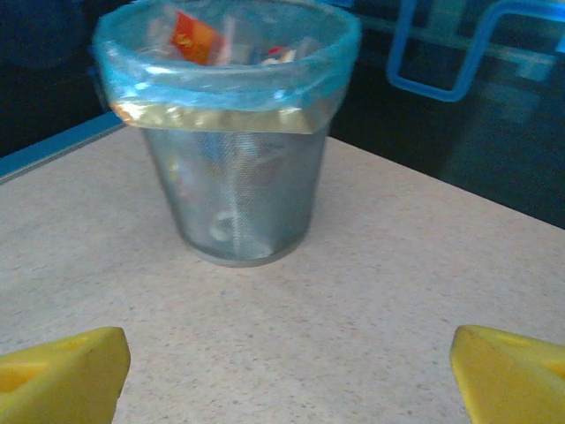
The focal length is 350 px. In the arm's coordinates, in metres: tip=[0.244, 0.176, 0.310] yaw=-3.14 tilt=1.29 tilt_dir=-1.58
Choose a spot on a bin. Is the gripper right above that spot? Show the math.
Bin: at (236, 132)
Going straight down, the gripper lands: below the image
Error right in the image ≈ -0.042 m
Error up in the image ≈ 0.232 m
Image right, in the arm's axes = (cos(yaw), sin(yaw)) = (cos(-3.14), sin(-3.14)) = (-1.000, -0.002)
Image up, in the arm's axes = (-sin(yaw), cos(yaw)) = (0.002, -1.000)
Move = error right × image right + error up × image up = -0.042 × (-1.000, -0.002) + 0.232 × (0.002, -1.000) = (0.042, -0.232) m
New position = tip + move = (0.244, 0.176) + (0.042, -0.232) = (0.286, -0.056) m
Length of the move = √(0.042² + (-0.232)²) = 0.236 m
Lined up (within 0.02 m)? 0.236 ≥ 0.02, so no
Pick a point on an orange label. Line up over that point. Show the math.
Orange label: at (195, 37)
Going straight down, the gripper lands: below the image
Error right in the image ≈ -0.102 m
Error up in the image ≈ 0.386 m
Image right, in the arm's axes = (cos(yaw), sin(yaw)) = (cos(-3.14), sin(-3.14)) = (-1.000, -0.002)
Image up, in the arm's axes = (-sin(yaw), cos(yaw)) = (0.002, -1.000)
Move = error right × image right + error up × image up = -0.102 × (-1.000, -0.002) + 0.386 × (0.002, -1.000) = (0.103, -0.386) m
New position = tip + move = (0.244, 0.176) + (0.103, -0.386) = (0.347, -0.210) m
Length of the move = √(0.103² + (-0.386)²) = 0.400 m
Already lined up (within 0.02 m)? 0.400 ≥ 0.02, so no
